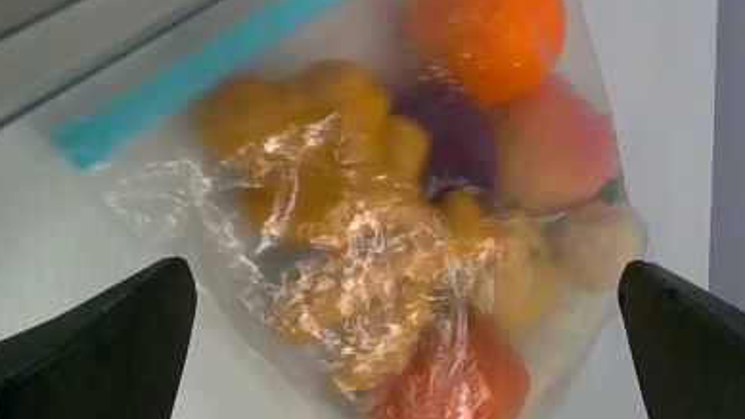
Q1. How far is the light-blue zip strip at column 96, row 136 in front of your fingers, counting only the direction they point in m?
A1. 0.094 m

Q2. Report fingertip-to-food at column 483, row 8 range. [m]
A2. 0.199 m

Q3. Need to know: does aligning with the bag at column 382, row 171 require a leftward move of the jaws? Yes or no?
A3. yes

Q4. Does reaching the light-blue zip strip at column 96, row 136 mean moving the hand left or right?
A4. left

